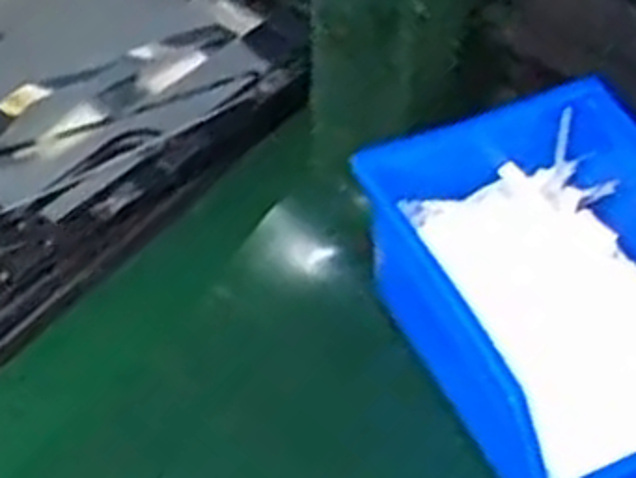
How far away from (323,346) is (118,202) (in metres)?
0.103

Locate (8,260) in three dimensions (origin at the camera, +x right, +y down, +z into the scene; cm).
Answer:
(-11.6, 0.8, 49.2)

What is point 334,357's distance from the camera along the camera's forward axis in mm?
476

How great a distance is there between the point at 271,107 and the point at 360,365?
0.117 m

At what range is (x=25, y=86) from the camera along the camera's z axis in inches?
21.53

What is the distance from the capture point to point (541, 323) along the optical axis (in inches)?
18.54

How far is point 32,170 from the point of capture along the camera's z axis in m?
0.535

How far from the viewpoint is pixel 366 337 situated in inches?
19.01

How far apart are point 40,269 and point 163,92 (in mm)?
121

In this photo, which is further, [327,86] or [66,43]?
[66,43]

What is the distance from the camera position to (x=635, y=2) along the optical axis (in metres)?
0.468

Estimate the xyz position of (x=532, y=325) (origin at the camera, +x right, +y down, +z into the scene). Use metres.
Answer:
(0.080, 0.032, 0.472)

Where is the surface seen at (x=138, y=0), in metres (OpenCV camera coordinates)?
(-0.084, -0.112, 0.608)

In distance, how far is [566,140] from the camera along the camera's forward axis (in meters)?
0.484

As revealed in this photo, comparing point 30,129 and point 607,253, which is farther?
point 30,129

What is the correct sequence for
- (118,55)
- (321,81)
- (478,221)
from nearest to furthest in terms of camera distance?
(478,221) < (321,81) < (118,55)

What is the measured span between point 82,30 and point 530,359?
257 mm

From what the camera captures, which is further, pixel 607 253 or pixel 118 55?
pixel 118 55

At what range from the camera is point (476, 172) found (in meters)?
0.490

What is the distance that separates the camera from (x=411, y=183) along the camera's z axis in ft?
1.558

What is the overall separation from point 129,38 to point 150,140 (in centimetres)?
6.4

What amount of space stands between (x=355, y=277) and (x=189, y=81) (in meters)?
0.138

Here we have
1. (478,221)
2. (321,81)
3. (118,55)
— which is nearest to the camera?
(478,221)
